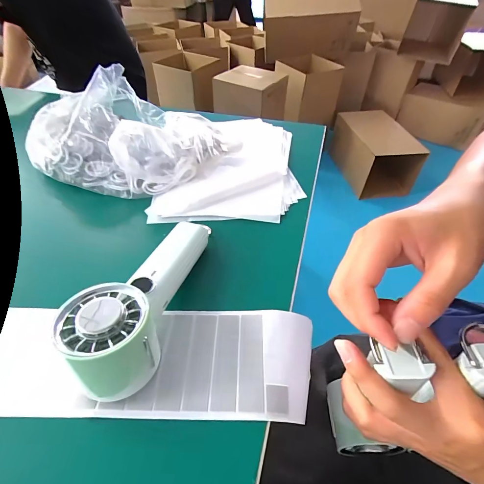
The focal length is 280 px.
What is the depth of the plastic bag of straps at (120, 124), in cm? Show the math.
Edge pixels: (26, 136), (240, 147)
True size ≈ 31.7 cm
Apparent size = sqrt((240 - 26)^2 + (147 - 136)^2) = 214 px
Distance from the camera = focal length * true size / apparent size = 280 * 31.7 / 214 = 41.5 cm
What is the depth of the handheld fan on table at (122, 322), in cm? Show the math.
Edge pixels: (52, 338), (210, 230)
True size ≈ 17.0 cm
Apparent size = sqrt((210 - 52)^2 + (338 - 230)^2) = 191 px
Distance from the camera = focal length * true size / apparent size = 280 * 17.0 / 191 = 24.9 cm
